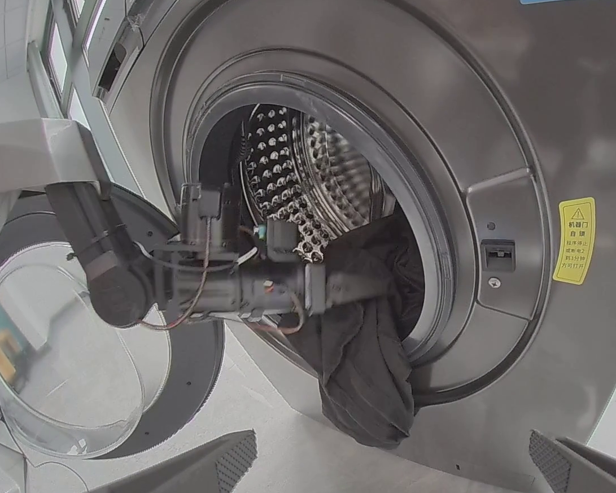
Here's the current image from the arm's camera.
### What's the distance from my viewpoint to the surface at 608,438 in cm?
Estimated at 26.3 cm.

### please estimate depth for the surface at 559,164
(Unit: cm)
Roughly 10.7 cm from the viewpoint.

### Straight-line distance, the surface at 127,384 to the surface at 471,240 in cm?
Around 40.6 cm, point to point.

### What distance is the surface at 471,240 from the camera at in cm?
It's roughly 16.9 cm from the lens.

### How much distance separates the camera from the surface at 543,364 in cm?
Looks like 16.2 cm.

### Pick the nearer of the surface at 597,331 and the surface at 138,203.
The surface at 597,331.

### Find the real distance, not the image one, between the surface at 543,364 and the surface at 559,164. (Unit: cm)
It comes to 15.5 cm.

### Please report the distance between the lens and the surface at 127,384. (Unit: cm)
Roughly 32.5 cm.

